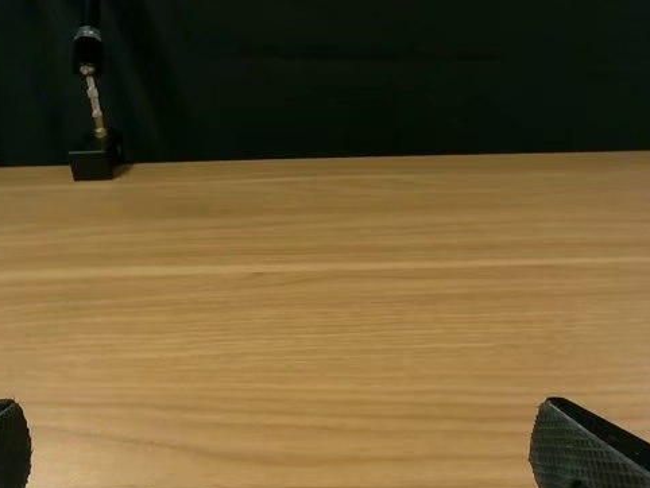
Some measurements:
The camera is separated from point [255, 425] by 287 mm.
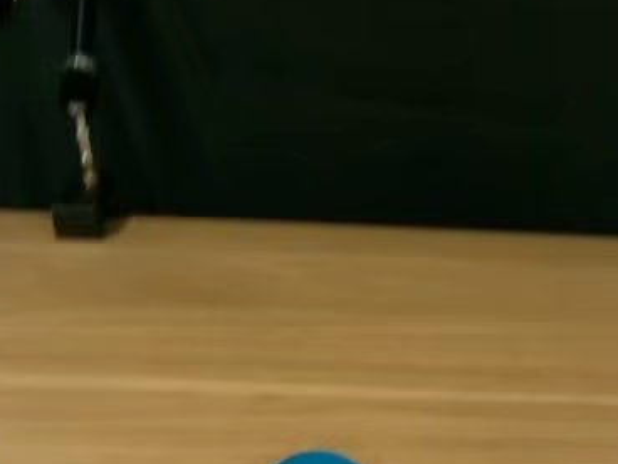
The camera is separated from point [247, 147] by 738 mm.
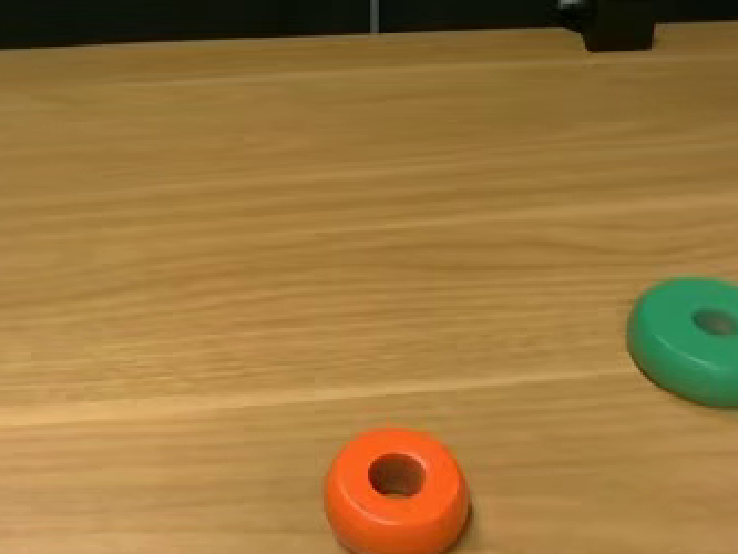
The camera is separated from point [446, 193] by 431 mm.
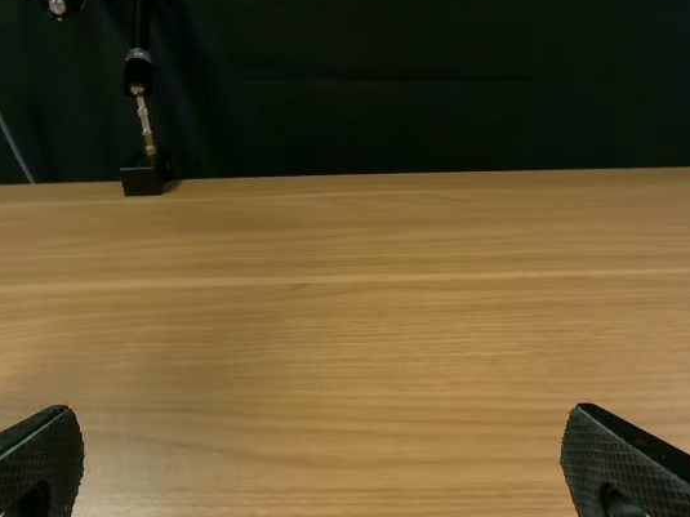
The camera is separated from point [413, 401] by 306 mm.
